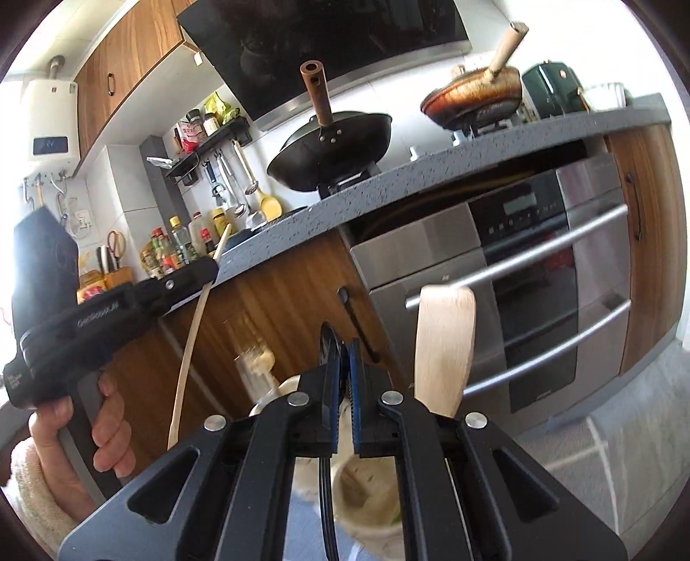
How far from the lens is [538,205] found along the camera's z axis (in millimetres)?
339

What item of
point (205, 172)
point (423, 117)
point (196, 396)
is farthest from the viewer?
point (205, 172)

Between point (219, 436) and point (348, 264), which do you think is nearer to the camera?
point (219, 436)

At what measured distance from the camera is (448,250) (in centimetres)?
38.9

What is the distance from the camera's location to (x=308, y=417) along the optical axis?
0.251ft

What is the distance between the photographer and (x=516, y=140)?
290 millimetres

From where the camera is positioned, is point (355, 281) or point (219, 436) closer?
point (219, 436)

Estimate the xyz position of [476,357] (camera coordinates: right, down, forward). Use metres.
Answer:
(0.252, 0.139, 0.437)

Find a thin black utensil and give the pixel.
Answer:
[327,345]

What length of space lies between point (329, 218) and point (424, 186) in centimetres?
14.3

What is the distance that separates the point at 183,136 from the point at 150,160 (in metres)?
0.188

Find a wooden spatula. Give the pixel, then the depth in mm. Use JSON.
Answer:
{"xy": [444, 345], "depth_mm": 126}

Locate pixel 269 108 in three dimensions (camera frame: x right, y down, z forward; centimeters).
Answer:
(-25.8, -62.7, 77.7)

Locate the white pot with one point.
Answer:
[367, 496]

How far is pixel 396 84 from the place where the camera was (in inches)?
30.14

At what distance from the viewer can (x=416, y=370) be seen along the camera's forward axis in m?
0.147

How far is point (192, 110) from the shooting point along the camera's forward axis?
0.774 meters

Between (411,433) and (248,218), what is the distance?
3.368ft

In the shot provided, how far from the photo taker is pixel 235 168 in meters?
0.911

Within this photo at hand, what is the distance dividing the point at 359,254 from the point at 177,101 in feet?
3.449

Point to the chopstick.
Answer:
[190, 350]
